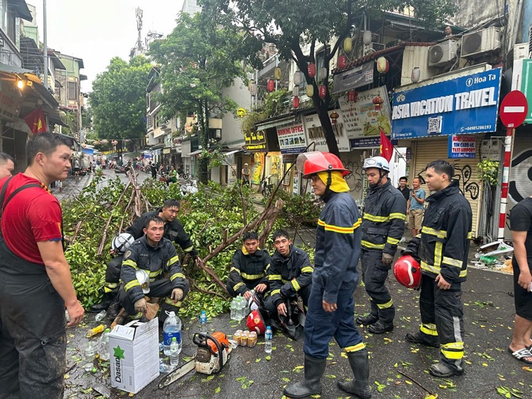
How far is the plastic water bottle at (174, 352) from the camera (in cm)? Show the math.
Edges: (174, 336), (173, 368)
Actual size ≈ 32.8 cm
Size in pixels = √((174 − 173)² + (368 − 336)²) = 32 px
Focal length ≈ 340 px
Distance = focal length × actual size ÷ size in pixels = 340 × 32.8 ÷ 32 = 348.5 cm
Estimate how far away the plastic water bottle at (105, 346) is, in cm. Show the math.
Edges: (105, 328), (105, 361)
Actual size ≈ 34.5 cm
Size in pixels = 361 − 328 = 33 px
Distance = focal length × actual size ÷ size in pixels = 340 × 34.5 ÷ 33 = 355.5 cm
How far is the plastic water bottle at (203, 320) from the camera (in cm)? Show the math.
Edges: (203, 310), (203, 333)
Actual size ≈ 29.6 cm
Size in pixels = 333 − 310 = 23 px
Distance = focal length × actual size ÷ size in pixels = 340 × 29.6 ÷ 23 = 437.6 cm
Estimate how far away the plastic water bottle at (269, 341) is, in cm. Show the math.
Edges: (269, 325), (268, 353)
Actual size ≈ 32.0 cm
Size in pixels = √((269 − 268)² + (353 − 325)²) = 28 px
Distance = focal length × actual size ÷ size in pixels = 340 × 32.0 ÷ 28 = 388.6 cm
